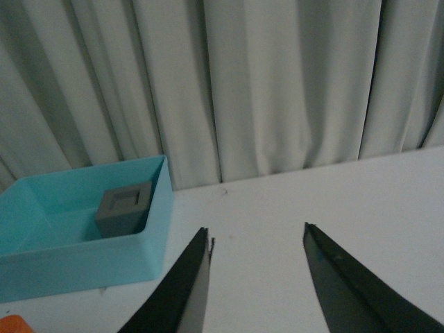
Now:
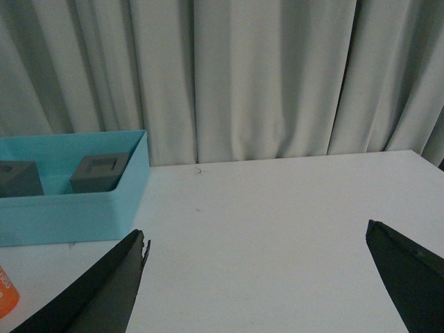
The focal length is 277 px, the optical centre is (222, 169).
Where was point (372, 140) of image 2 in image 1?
[407, 138]
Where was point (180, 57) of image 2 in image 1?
[194, 75]
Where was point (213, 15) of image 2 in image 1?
[227, 28]
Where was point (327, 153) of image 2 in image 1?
[359, 158]
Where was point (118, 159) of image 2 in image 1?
[141, 190]
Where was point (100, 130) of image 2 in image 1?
[118, 158]
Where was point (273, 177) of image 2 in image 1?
[306, 190]
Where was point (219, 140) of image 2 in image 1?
[243, 156]
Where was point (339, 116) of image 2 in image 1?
[370, 118]
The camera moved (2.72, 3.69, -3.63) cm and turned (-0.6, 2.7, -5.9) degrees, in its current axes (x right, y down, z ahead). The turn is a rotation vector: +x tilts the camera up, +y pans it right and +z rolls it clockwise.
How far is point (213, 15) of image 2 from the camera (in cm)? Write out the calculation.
Same point in image 1: (227, 28)
Lens distortion: small
Without the rotation = (227, 28) rotated by (0.6, -2.7, 5.9) degrees = (229, 25)
Disparity in x = 229 - 213 = 16 px
Pixels from centre = 229 - 222 = 7 px
Depth = (focal length * move right - pixels from centre * move ahead) / disparity = (277 * 2.72 - 7 * (-3.63)) / 16 = (753.44 - (-25.41)) / 16 = 778.85 / 16 = 48.7 cm
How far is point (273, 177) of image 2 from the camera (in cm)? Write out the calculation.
Same point in image 1: (306, 190)
Lens distortion: small
Without the rotation = (306, 190) rotated by (0.6, -2.7, 5.9) degrees = (289, 195)
Disparity in y = 195 - 177 = 18 px
Pixels from centre = 195 - 169 = 26 px
Depth = (focal length * move down - pixels from centre * move ahead) / disparity = (277 * 3.69 - 26 * (-3.63)) / 18 = (1022.13 - (-94.38)) / 18 = 1116.51 / 18 = 62.0 cm
